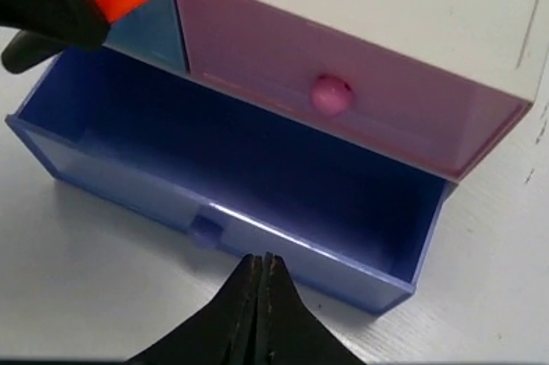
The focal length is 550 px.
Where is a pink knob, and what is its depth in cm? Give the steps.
Location: (330, 94)
Edges: (312, 87), (349, 105)
Size in pixels = √((349 - 312)² + (105 - 87)²) = 41 px
Actual size ≈ 1.9 cm
Distance from the camera = focal length × actual size / size in pixels = 550 × 1.9 / 41 = 25.5 cm
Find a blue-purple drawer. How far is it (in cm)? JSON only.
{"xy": [234, 174], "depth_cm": 35.7}
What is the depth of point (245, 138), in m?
0.367
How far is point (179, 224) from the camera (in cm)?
32.9
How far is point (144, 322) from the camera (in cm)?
32.1
